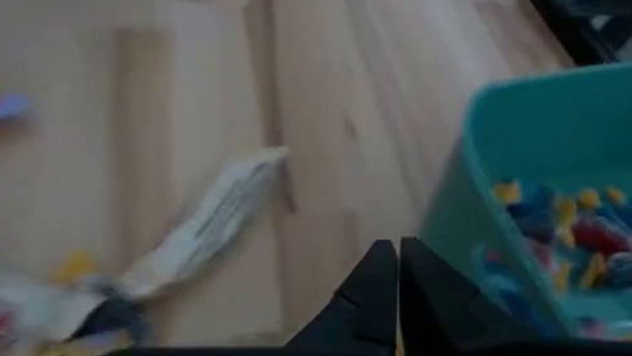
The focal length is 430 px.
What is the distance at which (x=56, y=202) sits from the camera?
0.176 metres

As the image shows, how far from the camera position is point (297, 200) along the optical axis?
19.8 cm

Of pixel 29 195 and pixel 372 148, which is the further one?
pixel 372 148

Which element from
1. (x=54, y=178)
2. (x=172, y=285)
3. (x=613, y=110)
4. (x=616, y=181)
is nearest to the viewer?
(x=172, y=285)

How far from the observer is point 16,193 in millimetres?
175

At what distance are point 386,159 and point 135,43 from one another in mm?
149

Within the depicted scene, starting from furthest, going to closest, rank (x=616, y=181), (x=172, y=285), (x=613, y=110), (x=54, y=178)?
(x=616, y=181) → (x=613, y=110) → (x=54, y=178) → (x=172, y=285)

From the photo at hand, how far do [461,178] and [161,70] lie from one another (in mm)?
168

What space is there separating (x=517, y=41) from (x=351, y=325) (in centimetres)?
32.4

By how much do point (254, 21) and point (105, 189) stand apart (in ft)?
0.465

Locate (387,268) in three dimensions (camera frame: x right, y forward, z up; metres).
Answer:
(0.015, 0.085, -0.018)

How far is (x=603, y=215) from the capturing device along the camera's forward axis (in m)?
0.212

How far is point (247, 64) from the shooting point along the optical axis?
0.802 ft

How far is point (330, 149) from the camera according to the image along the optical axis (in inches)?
8.65

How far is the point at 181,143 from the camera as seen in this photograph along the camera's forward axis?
0.205 metres

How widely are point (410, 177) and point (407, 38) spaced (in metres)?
0.121

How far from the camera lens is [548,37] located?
33.4 centimetres

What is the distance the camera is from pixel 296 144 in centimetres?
21.8

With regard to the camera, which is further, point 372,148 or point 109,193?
point 372,148

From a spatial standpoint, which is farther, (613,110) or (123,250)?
(613,110)

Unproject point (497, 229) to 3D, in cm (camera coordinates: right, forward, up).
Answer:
(5.3, 11.9, -1.5)

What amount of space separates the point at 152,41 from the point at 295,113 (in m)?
0.089

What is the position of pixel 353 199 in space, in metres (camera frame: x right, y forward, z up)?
(0.019, 0.205, -0.010)
